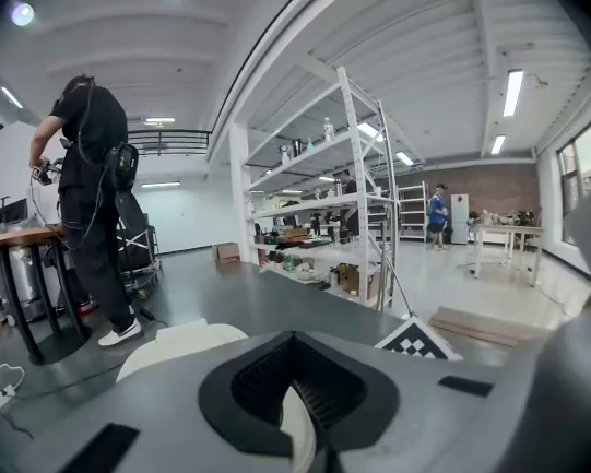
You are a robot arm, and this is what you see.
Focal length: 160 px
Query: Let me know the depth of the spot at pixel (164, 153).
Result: 3529mm.
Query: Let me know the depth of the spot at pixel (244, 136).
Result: 2450mm.
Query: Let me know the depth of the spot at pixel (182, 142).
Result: 3851mm.
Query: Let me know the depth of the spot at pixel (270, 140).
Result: 1716mm.
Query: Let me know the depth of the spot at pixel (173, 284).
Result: 1654mm.
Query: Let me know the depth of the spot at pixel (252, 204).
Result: 2506mm.
